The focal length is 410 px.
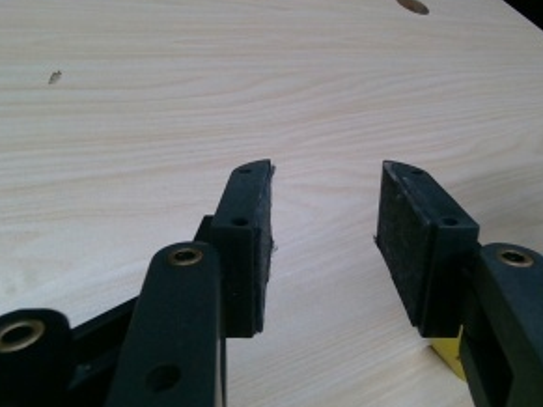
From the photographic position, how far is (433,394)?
0.662 feet

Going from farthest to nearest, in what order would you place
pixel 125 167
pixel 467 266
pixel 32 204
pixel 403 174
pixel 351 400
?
1. pixel 125 167
2. pixel 32 204
3. pixel 351 400
4. pixel 403 174
5. pixel 467 266

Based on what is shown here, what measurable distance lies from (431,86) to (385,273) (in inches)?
9.69

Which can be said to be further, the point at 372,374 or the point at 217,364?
the point at 372,374

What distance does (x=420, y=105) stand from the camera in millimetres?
371

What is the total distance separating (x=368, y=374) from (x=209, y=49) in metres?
0.275

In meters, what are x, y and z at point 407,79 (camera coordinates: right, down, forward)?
(0.138, -0.125, 0.397)

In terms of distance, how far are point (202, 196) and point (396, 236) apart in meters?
0.163

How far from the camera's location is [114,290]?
19.8cm

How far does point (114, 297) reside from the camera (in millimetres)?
196

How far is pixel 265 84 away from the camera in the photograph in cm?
33.0

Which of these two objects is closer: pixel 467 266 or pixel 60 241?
pixel 467 266

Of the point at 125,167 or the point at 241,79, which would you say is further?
the point at 241,79

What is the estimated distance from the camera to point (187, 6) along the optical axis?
0.376 meters

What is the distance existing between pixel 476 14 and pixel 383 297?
54.5cm

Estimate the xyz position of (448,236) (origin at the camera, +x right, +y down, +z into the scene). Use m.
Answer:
(0.035, 0.006, 0.078)

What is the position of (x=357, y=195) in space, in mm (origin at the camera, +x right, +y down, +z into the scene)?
(60, -6, 277)

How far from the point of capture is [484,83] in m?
0.437

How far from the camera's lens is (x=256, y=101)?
0.314m

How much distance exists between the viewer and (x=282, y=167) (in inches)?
10.89

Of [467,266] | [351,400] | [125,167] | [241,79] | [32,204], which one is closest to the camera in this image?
[467,266]

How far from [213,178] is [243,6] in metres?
0.232

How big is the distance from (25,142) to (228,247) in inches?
8.26
